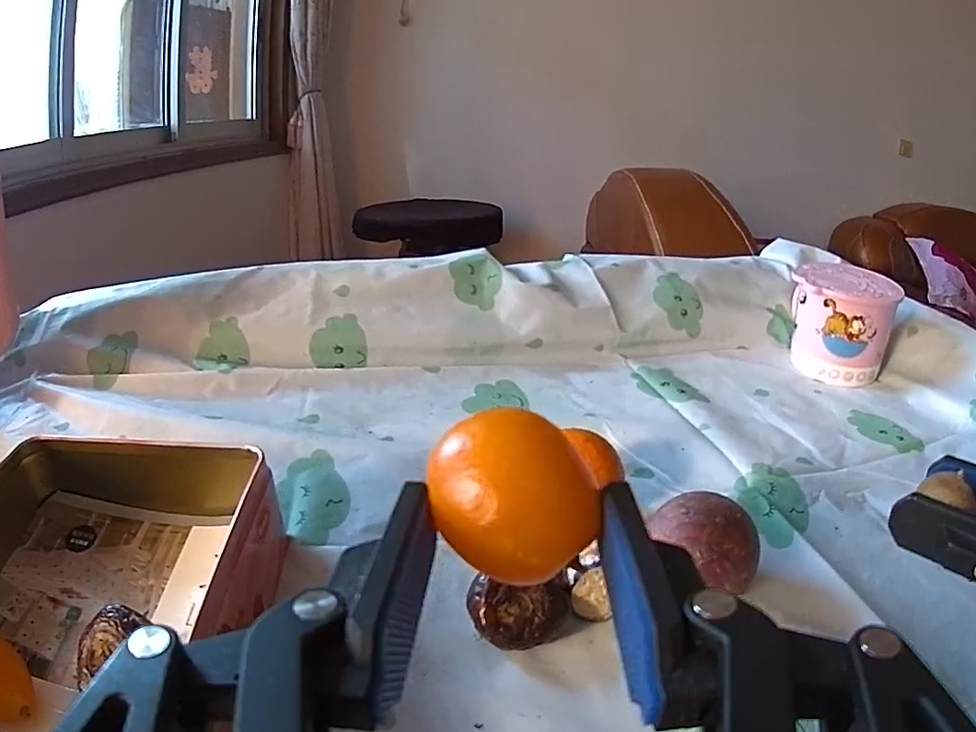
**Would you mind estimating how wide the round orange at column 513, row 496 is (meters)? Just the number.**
0.032

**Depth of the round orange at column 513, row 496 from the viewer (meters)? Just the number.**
0.104

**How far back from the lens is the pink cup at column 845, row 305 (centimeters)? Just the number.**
38.5

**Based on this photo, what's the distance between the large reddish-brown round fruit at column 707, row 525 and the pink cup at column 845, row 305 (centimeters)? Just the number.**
28.5

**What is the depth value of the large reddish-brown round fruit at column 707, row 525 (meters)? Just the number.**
0.195

